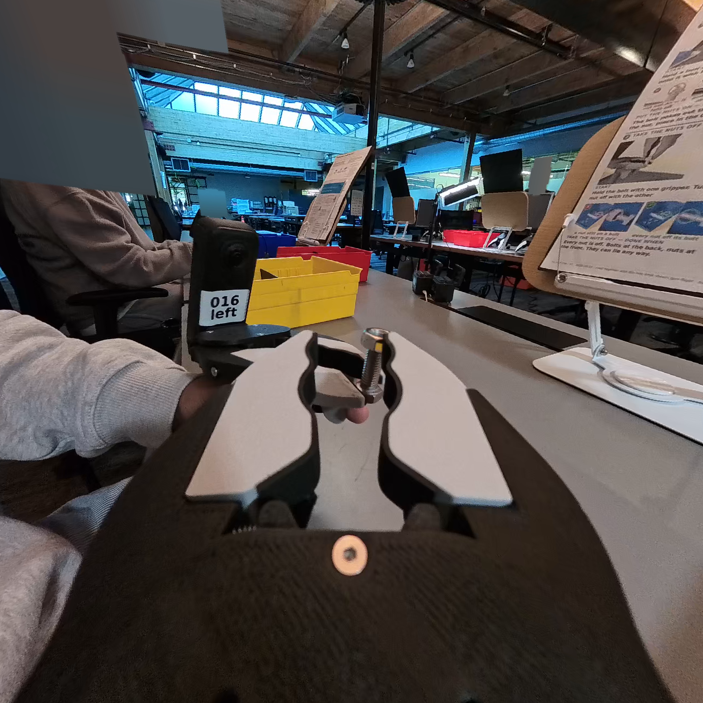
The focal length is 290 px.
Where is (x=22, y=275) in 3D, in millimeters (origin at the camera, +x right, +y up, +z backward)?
(-860, 199, -772)

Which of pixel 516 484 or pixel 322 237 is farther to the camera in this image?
pixel 322 237

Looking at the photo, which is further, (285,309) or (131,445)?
(131,445)

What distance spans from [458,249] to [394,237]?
100.5cm

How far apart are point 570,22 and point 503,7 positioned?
1891 millimetres

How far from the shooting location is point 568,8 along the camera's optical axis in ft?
7.811

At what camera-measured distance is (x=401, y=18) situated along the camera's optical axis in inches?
163.16

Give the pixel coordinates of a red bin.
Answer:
(327,253)

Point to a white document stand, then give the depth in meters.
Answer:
(608,380), 0.411 meters

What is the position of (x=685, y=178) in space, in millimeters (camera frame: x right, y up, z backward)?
(358, 186, -316)

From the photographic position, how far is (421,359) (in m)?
0.109

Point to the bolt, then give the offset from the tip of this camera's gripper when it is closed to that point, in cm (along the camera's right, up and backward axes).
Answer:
(369, 367), offset (1.0, -1.6, -1.2)

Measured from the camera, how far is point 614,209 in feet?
1.180

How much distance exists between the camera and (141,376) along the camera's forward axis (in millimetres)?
242

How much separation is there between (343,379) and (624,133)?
502mm

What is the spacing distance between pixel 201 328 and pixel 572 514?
0.247m

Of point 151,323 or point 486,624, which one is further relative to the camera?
point 151,323

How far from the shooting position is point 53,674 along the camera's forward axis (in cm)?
4.1

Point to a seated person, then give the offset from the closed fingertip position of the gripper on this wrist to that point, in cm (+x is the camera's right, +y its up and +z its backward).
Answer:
(95, 235), offset (-65.6, 28.9, -61.0)

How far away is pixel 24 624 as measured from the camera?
157 mm

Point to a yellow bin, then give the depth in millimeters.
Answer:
[304,293], 549 millimeters

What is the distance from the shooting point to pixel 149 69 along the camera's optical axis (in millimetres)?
4473
